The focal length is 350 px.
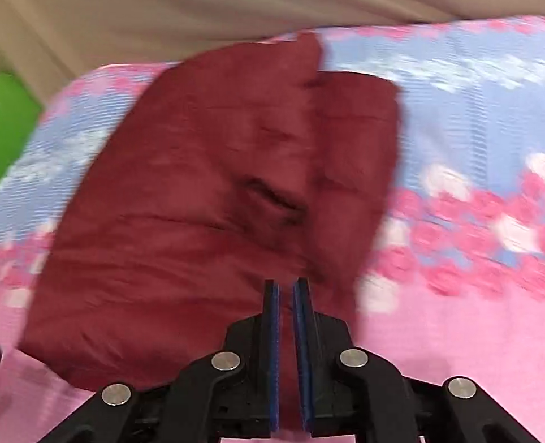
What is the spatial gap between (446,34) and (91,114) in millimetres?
520

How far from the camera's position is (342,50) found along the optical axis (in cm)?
37.8

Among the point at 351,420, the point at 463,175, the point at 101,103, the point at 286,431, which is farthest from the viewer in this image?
the point at 101,103

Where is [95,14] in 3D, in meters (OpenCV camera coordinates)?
(-0.286, -0.326, 0.429)

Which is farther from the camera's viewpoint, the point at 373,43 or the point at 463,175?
the point at 373,43

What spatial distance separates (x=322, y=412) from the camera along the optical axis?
2.63 inches

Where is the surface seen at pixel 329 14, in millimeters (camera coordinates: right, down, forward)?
(80, -288, 417)

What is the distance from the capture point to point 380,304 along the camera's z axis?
0.709 feet

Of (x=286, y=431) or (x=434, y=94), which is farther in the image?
(x=434, y=94)

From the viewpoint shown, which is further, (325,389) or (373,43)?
(373,43)

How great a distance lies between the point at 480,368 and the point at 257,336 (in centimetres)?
15.8

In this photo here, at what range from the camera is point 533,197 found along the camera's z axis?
0.734 ft

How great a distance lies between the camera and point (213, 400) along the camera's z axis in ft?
0.223

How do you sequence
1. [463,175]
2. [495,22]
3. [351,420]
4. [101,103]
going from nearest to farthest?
[351,420] < [463,175] < [495,22] < [101,103]

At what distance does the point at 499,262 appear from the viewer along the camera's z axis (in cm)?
20.5

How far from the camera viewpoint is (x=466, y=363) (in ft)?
0.564

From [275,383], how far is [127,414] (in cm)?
3.5

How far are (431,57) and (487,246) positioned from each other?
0.762 feet

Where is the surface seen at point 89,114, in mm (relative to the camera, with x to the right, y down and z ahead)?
(-289, -165, 472)

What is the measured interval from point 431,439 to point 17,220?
0.562m

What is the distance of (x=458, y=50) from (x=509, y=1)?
0.174 m

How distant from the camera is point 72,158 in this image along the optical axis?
1.481ft

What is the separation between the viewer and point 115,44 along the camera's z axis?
0.475 meters
